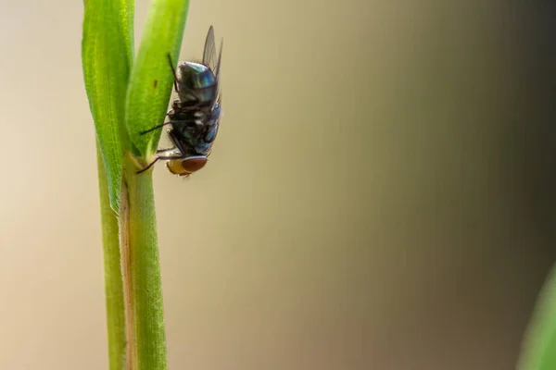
Question: I'm curious how long the fly is. Report lengths in m. No need to be exact. Use a full sentence.
Answer: The longest side of the fly is approximately 0.01 meters.

Question: How far back from the lens is the fly? Report lengths in m. No need to be exact. Use a full sentence.
Answer: The photo places the fly at a depth of 0.06 meters.

